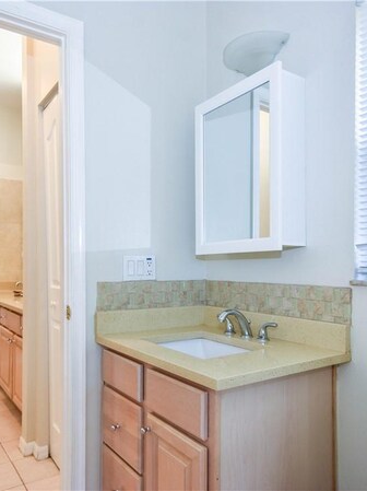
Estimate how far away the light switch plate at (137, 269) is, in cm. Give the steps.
Edge pixels: (122, 267), (155, 267)
Physical span: about 15.0 cm
Span in pixels = 155 - 122 = 33 px
Focal length: about 400 px
Depth = focal length * physical span / span in pixels = 400 * 15.0 / 33 = 181.8 cm
